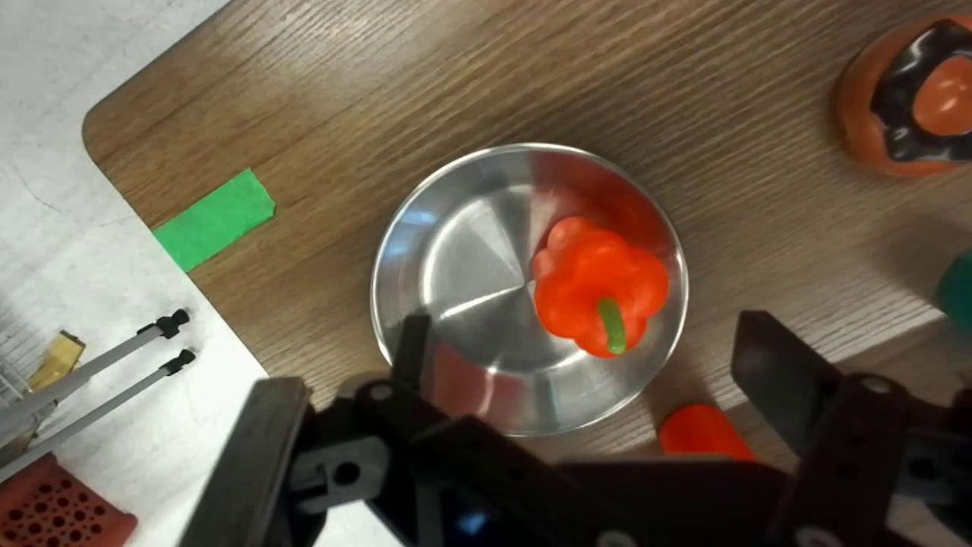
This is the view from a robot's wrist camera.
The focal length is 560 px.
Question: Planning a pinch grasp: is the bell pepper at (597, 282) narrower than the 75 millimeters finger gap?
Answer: Yes.

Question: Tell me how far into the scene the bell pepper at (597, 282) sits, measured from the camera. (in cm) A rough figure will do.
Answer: 21 centimeters.

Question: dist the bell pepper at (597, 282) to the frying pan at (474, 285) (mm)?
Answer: 79 millimeters.

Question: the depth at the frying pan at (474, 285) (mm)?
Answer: 271 millimeters.

